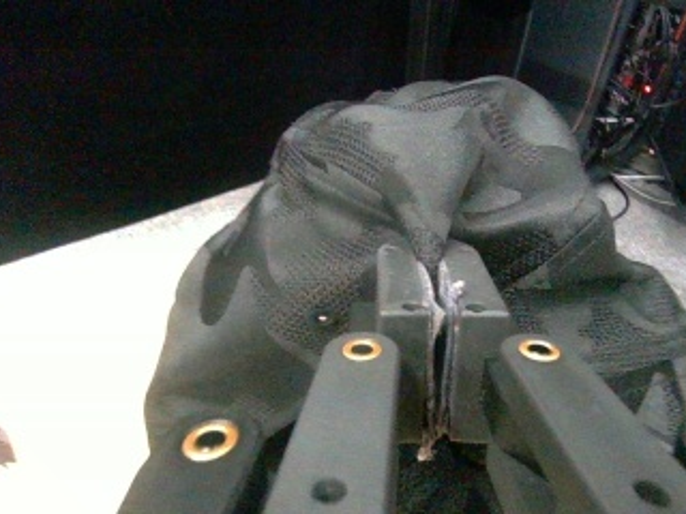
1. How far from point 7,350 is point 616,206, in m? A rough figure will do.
about 1.78 m
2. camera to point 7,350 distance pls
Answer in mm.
about 436 mm
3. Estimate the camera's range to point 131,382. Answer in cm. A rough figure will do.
about 41 cm
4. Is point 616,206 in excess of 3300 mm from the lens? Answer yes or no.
no
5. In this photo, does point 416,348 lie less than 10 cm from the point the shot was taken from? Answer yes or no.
yes
